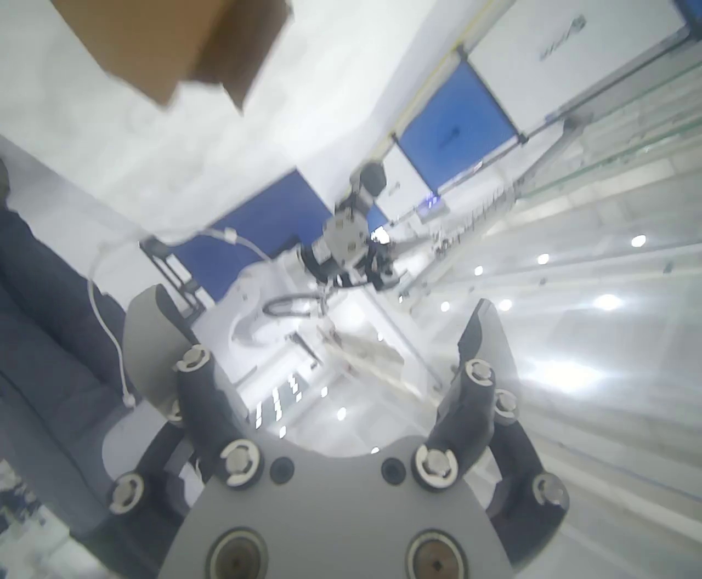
The distance from the camera to point <330, 421> minus the distance to point <585, 429> comes out to 3.4 metres.
Of the two, point <550, 557> and point <421, 37>, the one nearest the camera is point <421, 37>.
Looking at point <594, 520> and point <270, 268>, what sits nearer the lens is point <270, 268>.
The camera is separated from point <397, 121> by 3.6 metres.
